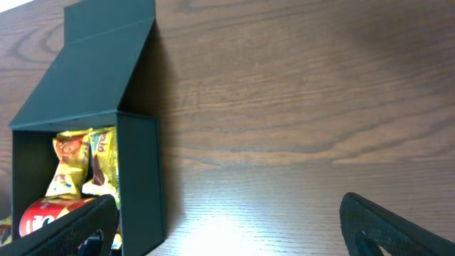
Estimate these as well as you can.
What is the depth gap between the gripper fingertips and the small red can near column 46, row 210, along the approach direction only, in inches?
Approximately 6.6 inches
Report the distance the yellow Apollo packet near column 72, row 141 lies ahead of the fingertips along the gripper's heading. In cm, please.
Approximately 24.8 centimetres
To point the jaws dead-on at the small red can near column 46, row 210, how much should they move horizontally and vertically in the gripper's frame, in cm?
Left by 25.1 centimetres and down by 16.7 centimetres
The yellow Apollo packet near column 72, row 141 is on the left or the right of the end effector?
Left
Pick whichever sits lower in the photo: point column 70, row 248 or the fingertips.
Point column 70, row 248
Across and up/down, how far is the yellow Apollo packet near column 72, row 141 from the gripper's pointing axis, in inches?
Left by 9.7 inches and down by 4.0 inches
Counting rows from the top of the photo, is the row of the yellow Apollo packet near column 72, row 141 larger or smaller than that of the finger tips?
Smaller
